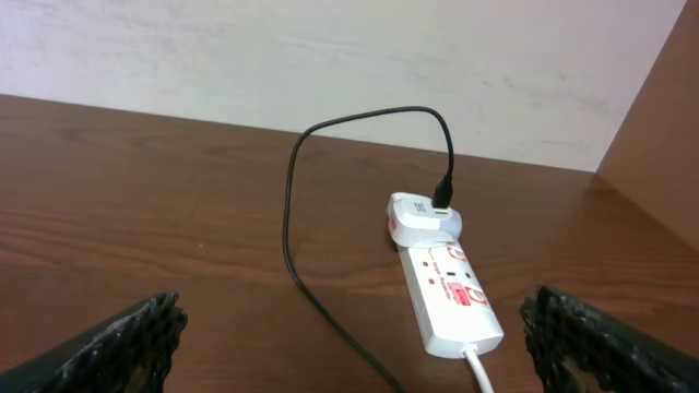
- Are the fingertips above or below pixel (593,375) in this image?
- above
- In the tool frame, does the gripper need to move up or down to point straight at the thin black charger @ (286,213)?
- down
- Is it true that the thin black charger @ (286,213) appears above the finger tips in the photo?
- yes
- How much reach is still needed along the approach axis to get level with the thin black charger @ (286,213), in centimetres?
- around 27.7 centimetres
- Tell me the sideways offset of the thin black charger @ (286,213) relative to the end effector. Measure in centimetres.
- left by 6.8 centimetres
